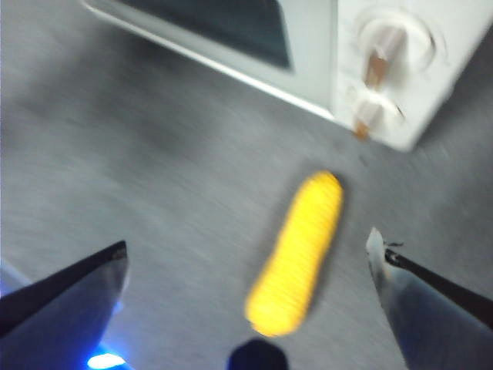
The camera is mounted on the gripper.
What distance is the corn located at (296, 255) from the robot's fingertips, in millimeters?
152 millimeters
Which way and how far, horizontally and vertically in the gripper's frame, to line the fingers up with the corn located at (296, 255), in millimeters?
Right 36 millimeters, down 81 millimeters
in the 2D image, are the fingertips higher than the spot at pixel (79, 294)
Yes
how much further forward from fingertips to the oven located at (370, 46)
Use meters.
0.053 meters
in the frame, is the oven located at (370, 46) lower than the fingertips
No
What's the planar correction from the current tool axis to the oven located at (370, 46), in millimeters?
Right 53 millimeters, up 73 millimeters
